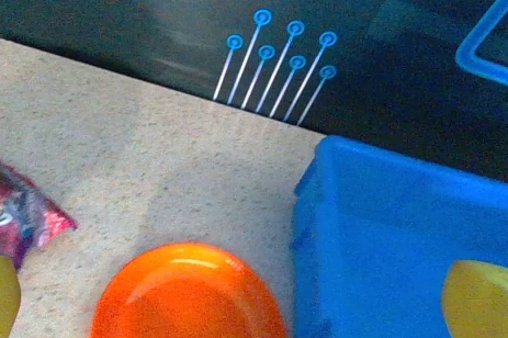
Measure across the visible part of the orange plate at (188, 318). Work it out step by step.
Real span ≈ 14.6 cm
Edges: (94, 316), (281, 316)
Span in pixels = 281 − 94 = 187 px
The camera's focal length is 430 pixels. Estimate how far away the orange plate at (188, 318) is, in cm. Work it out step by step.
Distance = focal length × real span ÷ span in pixels = 430 × 14.6 ÷ 187 = 33.6 cm
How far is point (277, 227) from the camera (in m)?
0.424
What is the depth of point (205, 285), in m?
0.360
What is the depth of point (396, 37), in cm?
44.1
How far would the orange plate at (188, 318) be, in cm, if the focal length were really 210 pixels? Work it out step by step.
Distance = focal length × real span ÷ span in pixels = 210 × 14.6 ÷ 187 = 16.4 cm
